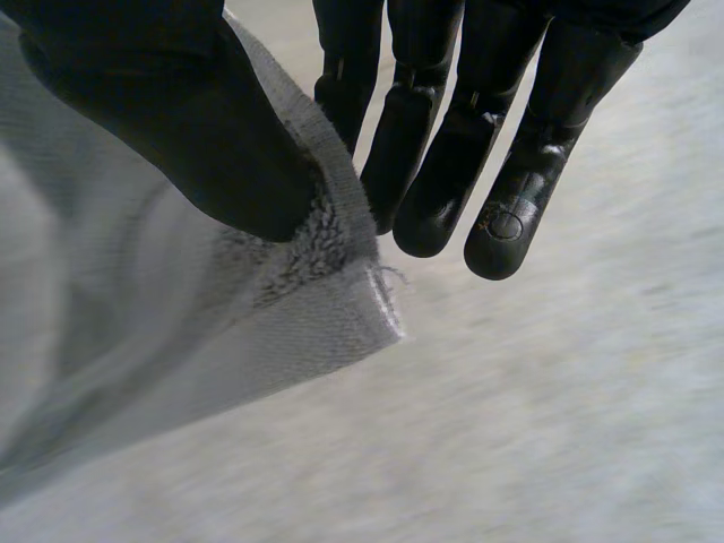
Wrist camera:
In this image, the depth of the spot at pixel (74, 498) is roughly 476 millimeters.
The distance from the camera to the spot at pixel (661, 145) comes out to 563 millimeters.
Relative to the camera, the spot at pixel (648, 437) sits at a depth of 527 millimeters.
The spot at pixel (296, 496) and the spot at pixel (661, 145) are 619 millimeters apart.
